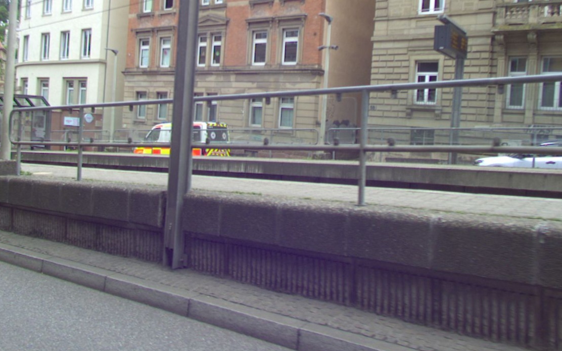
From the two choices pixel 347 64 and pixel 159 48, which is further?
pixel 159 48

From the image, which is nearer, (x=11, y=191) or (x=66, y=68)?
(x=11, y=191)

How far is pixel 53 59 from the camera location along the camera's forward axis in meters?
36.6

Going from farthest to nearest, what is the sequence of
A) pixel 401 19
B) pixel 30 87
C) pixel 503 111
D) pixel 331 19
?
1. pixel 30 87
2. pixel 401 19
3. pixel 503 111
4. pixel 331 19

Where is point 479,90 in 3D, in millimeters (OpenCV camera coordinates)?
(7942, -3360, 21027)

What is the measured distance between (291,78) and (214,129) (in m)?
5.69

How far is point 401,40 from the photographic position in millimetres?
22582

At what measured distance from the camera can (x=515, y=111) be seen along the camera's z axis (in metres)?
20.6

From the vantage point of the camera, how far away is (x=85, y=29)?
113 ft

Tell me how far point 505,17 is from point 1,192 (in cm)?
1913

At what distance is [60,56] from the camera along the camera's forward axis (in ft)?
119

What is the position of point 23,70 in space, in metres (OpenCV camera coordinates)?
(-21.27, -8.35, 39.14)

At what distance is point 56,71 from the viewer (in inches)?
1435

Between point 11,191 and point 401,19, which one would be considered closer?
point 11,191

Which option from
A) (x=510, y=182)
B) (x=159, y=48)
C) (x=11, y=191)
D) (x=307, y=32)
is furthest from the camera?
(x=159, y=48)

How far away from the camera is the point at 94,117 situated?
34.1 metres

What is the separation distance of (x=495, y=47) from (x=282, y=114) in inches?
407

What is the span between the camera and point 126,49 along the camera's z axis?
35.6 metres

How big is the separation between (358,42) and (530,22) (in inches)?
414

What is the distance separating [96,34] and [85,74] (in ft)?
9.83

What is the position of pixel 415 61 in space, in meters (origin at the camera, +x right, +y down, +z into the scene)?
(5.79, -4.87, 22.34)

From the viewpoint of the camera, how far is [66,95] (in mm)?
36268

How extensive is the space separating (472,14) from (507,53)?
210 cm
